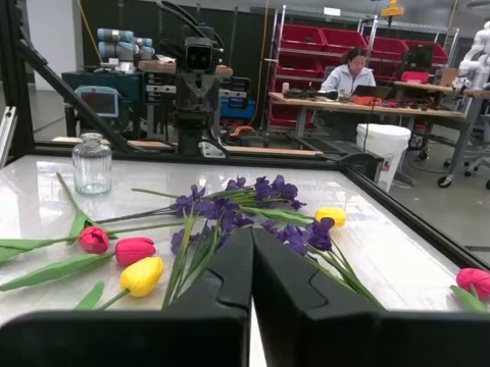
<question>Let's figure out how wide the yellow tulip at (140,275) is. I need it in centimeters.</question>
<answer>Approximately 3.1 centimeters.</answer>
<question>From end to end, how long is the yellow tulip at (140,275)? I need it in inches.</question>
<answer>Approximately 1.8 inches.</answer>
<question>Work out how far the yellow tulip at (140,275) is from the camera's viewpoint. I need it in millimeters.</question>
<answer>Approximately 324 millimeters.</answer>
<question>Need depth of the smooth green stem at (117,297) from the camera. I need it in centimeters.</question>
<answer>Approximately 31.7 centimeters.</answer>
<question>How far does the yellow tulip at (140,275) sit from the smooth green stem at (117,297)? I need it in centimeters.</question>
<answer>Approximately 2.9 centimeters.</answer>
